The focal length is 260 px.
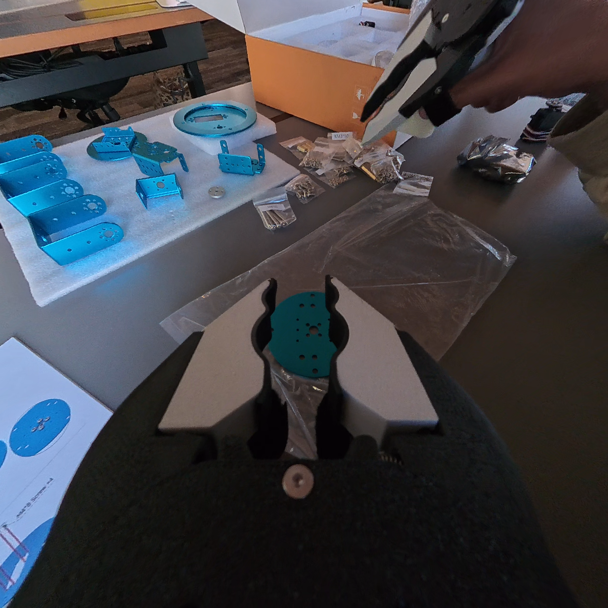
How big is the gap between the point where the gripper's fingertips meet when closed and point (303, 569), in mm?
126

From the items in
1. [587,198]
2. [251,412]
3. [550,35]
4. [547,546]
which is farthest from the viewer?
[587,198]

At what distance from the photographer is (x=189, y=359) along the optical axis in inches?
3.23

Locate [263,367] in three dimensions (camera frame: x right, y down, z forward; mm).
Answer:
(-13, 20, 79)

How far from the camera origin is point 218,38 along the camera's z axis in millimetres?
3112

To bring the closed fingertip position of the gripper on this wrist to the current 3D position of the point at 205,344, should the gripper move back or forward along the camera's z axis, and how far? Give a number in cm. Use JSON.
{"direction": "back", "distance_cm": 6.4}

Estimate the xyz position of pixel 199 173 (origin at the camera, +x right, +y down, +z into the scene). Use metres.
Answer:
(-0.137, -0.172, 0.335)

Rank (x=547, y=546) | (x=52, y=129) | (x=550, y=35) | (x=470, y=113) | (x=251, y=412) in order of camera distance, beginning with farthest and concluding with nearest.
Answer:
(x=52, y=129) → (x=470, y=113) → (x=550, y=35) → (x=547, y=546) → (x=251, y=412)

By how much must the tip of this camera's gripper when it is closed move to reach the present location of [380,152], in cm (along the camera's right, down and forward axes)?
(10.6, -19.6, 20.2)

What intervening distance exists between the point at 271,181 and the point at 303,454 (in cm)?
30.6

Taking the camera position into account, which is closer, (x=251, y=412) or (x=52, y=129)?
(x=251, y=412)

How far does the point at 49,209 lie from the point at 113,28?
3.009 ft

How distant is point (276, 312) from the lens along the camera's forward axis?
22.6 centimetres

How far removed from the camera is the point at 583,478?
0.162 metres

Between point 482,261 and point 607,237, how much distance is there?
13.2 centimetres

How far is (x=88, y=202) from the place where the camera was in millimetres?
272

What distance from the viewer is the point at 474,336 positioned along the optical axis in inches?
8.46

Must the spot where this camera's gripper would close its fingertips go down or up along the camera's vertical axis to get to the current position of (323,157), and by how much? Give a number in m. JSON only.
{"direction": "up", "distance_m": 0.191}

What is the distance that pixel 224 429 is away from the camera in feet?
0.208

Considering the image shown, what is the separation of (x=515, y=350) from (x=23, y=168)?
1.774ft

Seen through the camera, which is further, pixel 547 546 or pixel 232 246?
pixel 232 246

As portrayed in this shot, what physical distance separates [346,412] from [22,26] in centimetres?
128.9

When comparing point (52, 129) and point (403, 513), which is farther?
point (52, 129)

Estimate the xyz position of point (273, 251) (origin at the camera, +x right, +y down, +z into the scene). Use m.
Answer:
(-0.032, -0.054, 0.266)

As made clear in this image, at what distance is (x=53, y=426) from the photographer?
176mm

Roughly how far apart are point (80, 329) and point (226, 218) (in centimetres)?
17.4

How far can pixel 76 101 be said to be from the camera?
141.9 cm
